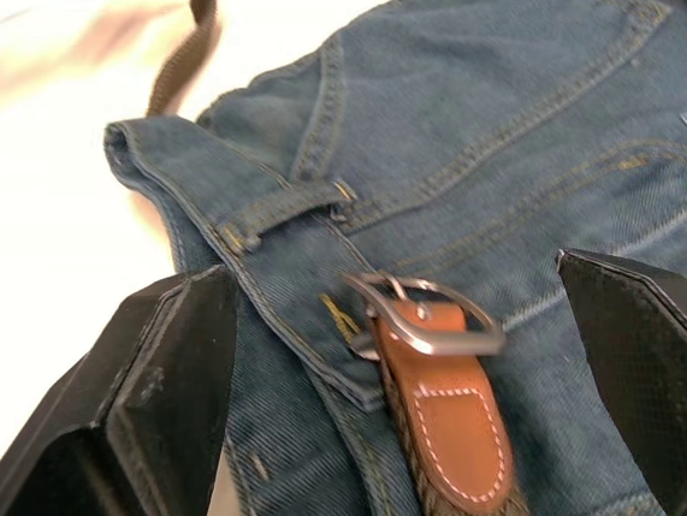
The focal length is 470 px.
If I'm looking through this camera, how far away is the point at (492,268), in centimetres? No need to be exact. 17
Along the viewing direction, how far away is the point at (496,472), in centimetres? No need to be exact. 12
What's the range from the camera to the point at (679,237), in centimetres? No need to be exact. 16
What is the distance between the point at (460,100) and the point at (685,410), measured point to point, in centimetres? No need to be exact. 20
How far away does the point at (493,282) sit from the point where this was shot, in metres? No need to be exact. 0.16
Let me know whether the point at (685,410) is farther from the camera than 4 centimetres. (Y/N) Y
